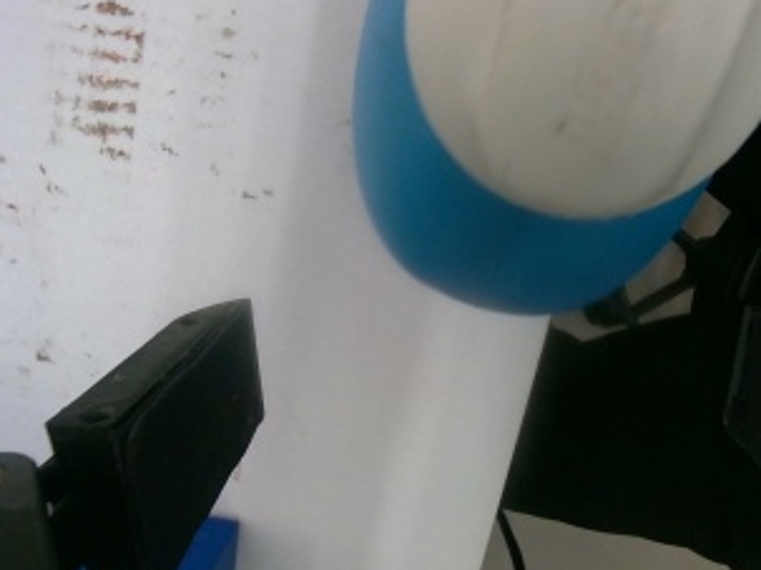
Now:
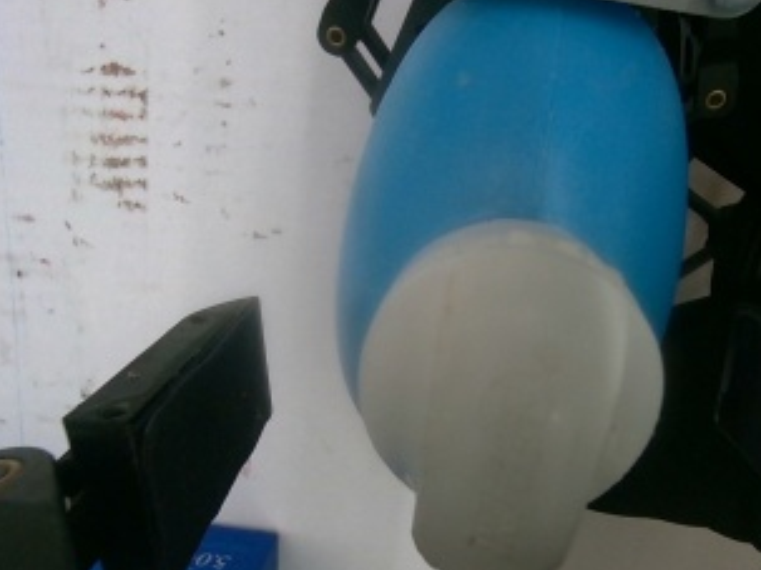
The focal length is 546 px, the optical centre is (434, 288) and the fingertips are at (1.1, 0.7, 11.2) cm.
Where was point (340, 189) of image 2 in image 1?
[338, 152]
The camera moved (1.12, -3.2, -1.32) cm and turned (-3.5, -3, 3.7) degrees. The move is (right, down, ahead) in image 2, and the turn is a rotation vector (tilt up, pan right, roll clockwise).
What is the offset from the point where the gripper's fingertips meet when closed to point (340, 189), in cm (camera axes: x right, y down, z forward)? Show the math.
Same point in image 1: (338, 152)
Lens distortion: small
With the camera's turn undone = (338, 152) rotated by (3.5, 3, -3.7) degrees = (356, 123)
Shift in y = 123 - 189 = -66 px
Pixels from centre = 123 - 288 = -165 px
Depth = (focal length * move down - pixels from centre * move ahead) / shift = (546 * (-3.2) - (-165) * (-1.32)) / (-66) = (-1747.2 - 217.8) / (-66) = -1965 / (-66) = 29.8 cm
Right of the camera = (x - centre x) * depth / focal length = (340 - 434) * 29.8 / 546 = -5.1 cm
Down from the camera = (y - centre y) * depth / focal length = (189 - 288) * 29.8 / 546 = -5.4 cm
From the fingertips = (right, down, depth) - fingertips = (-5.1, -5.4, 29.8) - (1.1, 0.7, 11.2) = (-6.2, -6.1, 18.6) cm
If I closed now, would that point be between the fingertips? no
